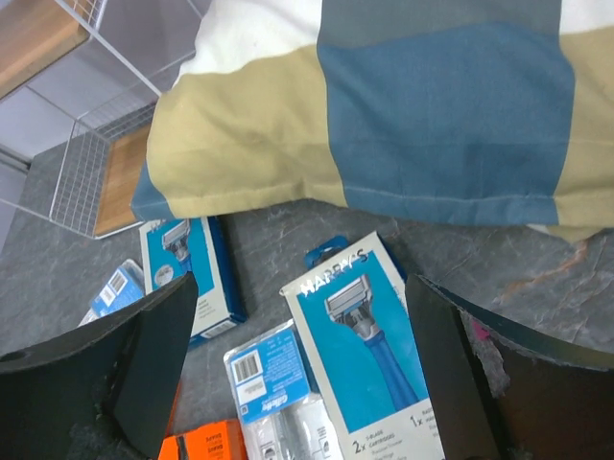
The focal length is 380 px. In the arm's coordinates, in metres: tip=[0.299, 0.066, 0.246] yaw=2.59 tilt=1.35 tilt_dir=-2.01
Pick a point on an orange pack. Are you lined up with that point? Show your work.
Orange pack: pixel (216, 441)
Spot straight below the gripper: (408, 351)
Gap right in the picture ~ -0.197 m
Gap up in the picture ~ -0.069 m
Picture right, in the arm's axes = (cos(yaw), sin(yaw)) = (cos(2.59), sin(2.59)) = (-0.852, 0.524)
Picture up, in the arm's axes = (-sin(yaw), cos(yaw)) = (-0.524, -0.852)
Move = gap right * picture right + gap up * picture up = -0.197 * (-0.852, 0.524) + (-0.069) * (-0.524, -0.852) = (0.204, -0.044) m
New position = tip + move = (0.299, 0.066) + (0.204, -0.044) = (0.503, 0.022) m
Length of the move = sqrt(0.204**2 + (-0.044)**2) = 0.209 m
Lined up (within 0.02 m)? 0.209 >= 0.02, so no
